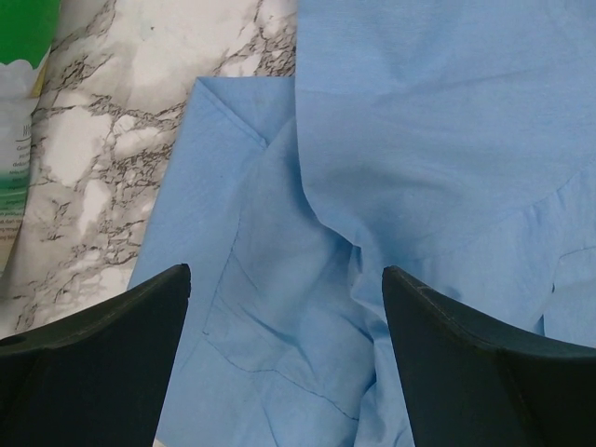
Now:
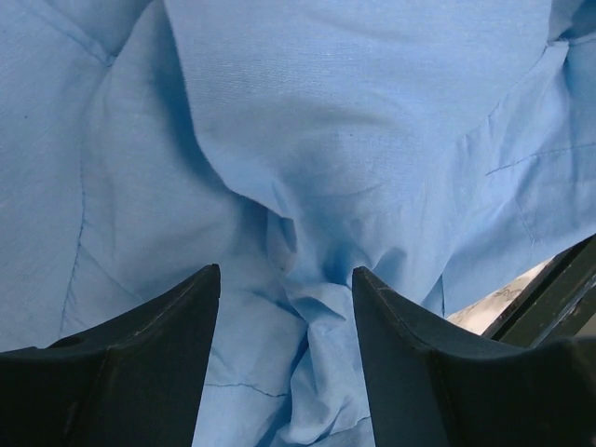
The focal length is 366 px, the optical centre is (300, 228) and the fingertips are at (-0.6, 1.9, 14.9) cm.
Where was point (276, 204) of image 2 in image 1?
[353, 238]
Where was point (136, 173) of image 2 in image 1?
[267, 208]
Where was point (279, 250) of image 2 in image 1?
[352, 271]
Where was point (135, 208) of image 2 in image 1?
[263, 229]
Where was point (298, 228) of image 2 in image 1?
[369, 258]
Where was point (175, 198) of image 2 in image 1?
[287, 226]
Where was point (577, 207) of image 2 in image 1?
out of view
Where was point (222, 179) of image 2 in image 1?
[317, 216]
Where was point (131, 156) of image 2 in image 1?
[266, 198]
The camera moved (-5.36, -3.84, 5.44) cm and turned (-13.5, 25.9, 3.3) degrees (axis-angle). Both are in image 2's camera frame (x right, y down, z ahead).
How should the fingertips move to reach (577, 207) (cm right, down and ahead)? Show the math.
Same point in image 1: out of view, so can't triangulate
Depth ≈ 24.6 cm
Right of the camera ≈ 18.9 cm
Down from the camera ≈ -1.4 cm
From the fingertips = (right, down, depth) - fingertips = (18.9, -1.4, 24.6) - (-0.6, 1.9, 14.9) = (19.5, -3.3, 9.7) cm
Between the fingers? no
